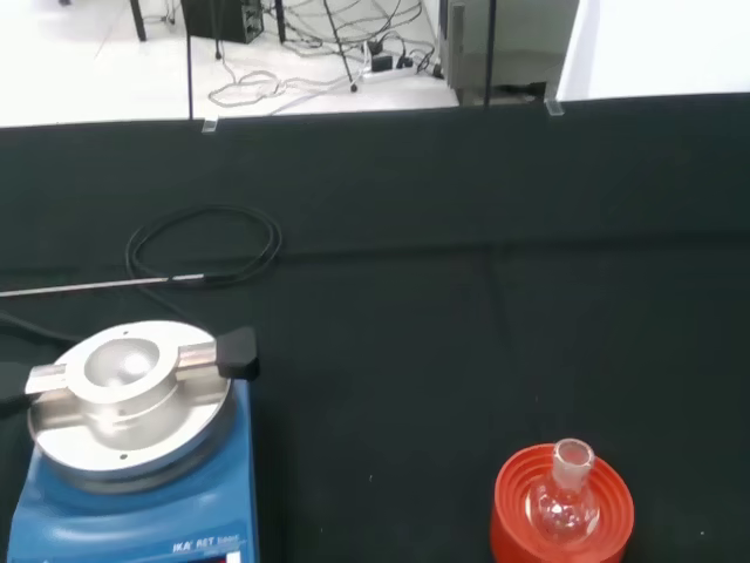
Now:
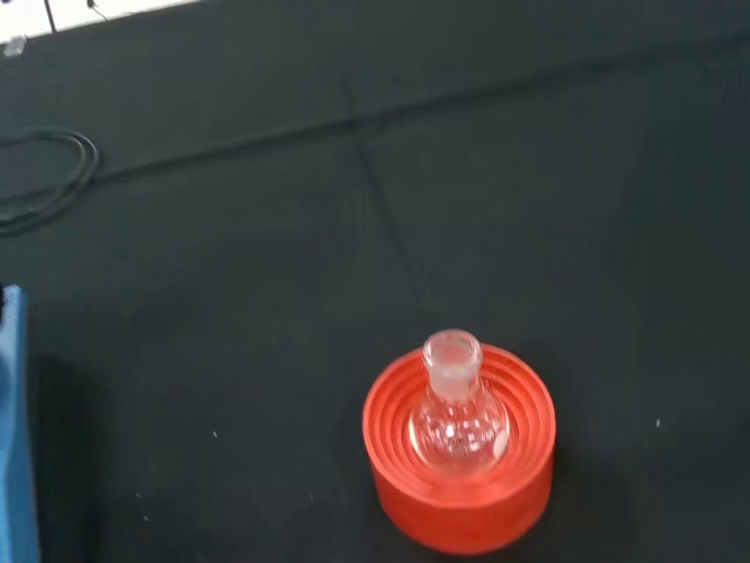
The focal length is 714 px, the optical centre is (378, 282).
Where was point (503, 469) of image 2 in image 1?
[590, 545]
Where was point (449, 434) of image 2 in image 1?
[555, 511]
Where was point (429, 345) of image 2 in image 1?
[558, 446]
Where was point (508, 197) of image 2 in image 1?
[604, 334]
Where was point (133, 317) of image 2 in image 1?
[309, 373]
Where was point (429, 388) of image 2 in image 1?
[550, 476]
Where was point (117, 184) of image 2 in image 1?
[297, 264]
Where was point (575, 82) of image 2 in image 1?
[667, 248]
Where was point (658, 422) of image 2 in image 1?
[702, 532]
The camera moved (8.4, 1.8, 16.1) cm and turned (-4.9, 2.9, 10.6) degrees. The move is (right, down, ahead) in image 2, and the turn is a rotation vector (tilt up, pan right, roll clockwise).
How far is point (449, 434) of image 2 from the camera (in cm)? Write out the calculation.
Same point in image 1: (555, 511)
Lens distortion: small
Corrected for the turn = (555, 511) rotated by (4.9, -2.9, -10.6) degrees = (546, 412)
Parallax in x = 546 - 449 = 97 px
Pixels from centre = 546 - 378 = 168 px
Depth = (focal length * move right - pixels from centre * move ahead) / parallax = (714 * 8.4 - 168 * 16.1) / 97 = (5997.6 - 2704.8) / 97 = 3292.8 / 97 = 33.9 cm
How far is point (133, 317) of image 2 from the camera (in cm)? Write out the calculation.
Same point in image 1: (309, 373)
Lens distortion: small
Corrected for the turn = (309, 373) rotated by (4.9, -2.9, -10.6) degrees = (286, 327)
Parallax in x = 286 - 133 = 153 px
Pixels from centre = 286 - 378 = -92 px
Depth = (focal length * move right - pixels from centre * move ahead) / parallax = (714 * 8.4 - (-92) * 16.1) / 153 = (5997.6 - (-1481.2)) / 153 = 7478.8 / 153 = 48.9 cm
